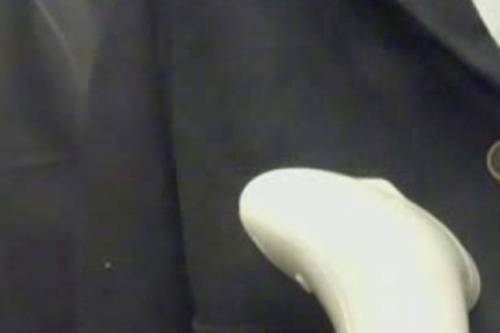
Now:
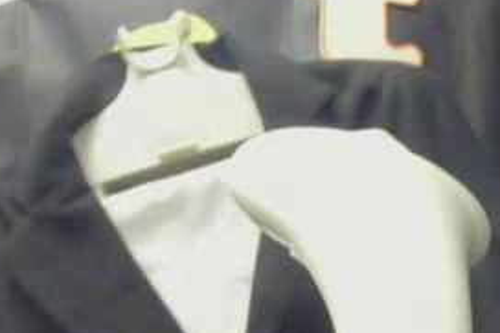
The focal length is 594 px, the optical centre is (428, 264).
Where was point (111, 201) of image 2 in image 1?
out of view
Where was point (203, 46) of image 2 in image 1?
out of view
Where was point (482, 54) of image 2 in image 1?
out of view
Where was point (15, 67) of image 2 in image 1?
out of view
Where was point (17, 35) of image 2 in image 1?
out of view
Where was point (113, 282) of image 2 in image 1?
out of view
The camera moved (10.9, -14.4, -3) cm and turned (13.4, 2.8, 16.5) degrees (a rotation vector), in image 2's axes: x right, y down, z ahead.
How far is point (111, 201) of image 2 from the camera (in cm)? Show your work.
Same point in image 1: out of view, so can't triangulate
Depth by eye: about 34.1 cm
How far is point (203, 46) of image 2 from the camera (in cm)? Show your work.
Same point in image 1: out of view, so can't triangulate
Depth by eye: about 39.1 cm
